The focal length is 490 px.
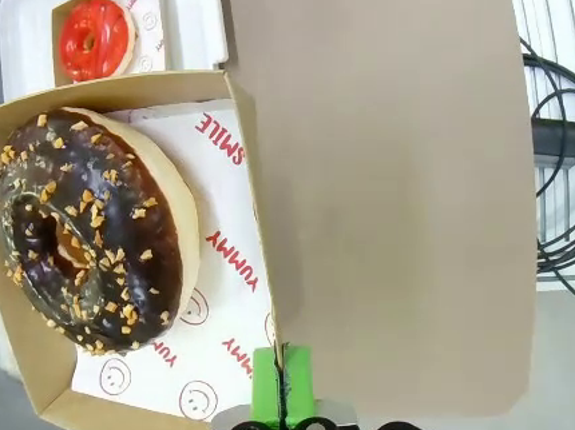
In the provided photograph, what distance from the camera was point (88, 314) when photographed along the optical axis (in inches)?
6.28

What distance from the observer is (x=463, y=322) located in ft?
1.36

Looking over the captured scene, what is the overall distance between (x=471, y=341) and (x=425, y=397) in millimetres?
75

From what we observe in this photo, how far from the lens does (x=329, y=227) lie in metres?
0.44

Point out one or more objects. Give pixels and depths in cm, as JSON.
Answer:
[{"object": "cardboard tray", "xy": [232, 238], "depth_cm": 17.5}]

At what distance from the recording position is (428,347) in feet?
1.41

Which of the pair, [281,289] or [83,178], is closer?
[83,178]

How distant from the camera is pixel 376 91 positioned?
0.40m

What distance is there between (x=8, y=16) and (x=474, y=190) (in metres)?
0.56

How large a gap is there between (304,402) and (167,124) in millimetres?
110

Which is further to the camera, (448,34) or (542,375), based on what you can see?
(542,375)

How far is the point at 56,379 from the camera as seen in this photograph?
21.2 cm

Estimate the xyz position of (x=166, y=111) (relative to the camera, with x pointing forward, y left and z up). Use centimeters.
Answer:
(17.3, 4.5, 3.9)

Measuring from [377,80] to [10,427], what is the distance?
2.80 metres

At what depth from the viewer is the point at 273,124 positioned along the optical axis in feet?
1.43

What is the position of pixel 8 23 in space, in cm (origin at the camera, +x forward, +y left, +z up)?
(50.1, 34.5, 24.3)

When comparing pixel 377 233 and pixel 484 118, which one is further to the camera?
pixel 377 233

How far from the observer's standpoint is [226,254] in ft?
0.58
